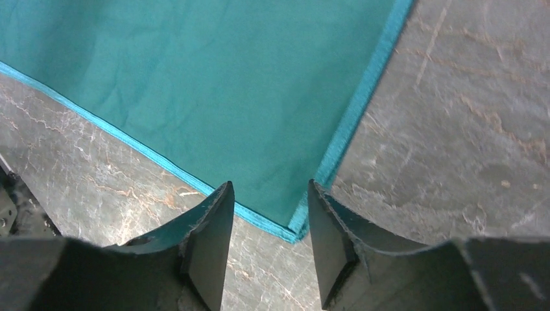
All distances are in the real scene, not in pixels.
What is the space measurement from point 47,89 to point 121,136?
0.121 m

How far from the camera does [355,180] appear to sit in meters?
0.174

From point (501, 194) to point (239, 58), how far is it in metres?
0.178

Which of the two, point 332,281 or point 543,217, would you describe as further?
point 543,217

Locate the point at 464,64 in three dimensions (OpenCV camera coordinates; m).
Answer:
(0.102, -0.049, 0.148)

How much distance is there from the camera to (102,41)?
0.840 ft

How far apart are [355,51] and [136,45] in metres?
0.184

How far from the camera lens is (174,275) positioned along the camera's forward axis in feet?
0.198

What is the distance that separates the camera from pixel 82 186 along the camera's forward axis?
0.280 metres

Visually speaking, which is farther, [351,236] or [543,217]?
[543,217]

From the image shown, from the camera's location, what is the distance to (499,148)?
5.67 inches

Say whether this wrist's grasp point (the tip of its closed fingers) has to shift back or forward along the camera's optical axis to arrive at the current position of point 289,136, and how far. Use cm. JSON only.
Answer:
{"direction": "forward", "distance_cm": 3.9}

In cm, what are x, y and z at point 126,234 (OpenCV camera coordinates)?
(-13.7, 7.3, 25.8)

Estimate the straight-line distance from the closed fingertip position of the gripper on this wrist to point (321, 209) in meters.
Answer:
0.047

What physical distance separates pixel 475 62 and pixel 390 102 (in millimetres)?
45

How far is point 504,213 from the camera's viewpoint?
0.475 ft

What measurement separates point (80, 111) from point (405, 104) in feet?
0.942

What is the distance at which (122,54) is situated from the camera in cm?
24.6

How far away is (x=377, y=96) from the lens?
166 mm

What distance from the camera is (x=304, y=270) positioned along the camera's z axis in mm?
190

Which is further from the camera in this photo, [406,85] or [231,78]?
[231,78]

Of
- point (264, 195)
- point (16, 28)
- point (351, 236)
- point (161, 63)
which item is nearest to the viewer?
point (351, 236)

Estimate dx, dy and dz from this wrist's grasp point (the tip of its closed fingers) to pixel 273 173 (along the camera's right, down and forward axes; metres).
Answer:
(0.001, -0.005, 0.046)

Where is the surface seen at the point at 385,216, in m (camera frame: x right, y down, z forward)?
(0.067, 0.036, 0.168)

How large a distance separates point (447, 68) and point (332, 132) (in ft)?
0.233

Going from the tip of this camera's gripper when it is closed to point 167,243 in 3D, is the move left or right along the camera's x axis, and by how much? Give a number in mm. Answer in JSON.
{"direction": "left", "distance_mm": 26}

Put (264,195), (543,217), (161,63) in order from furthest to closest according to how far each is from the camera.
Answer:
(161,63) > (264,195) > (543,217)
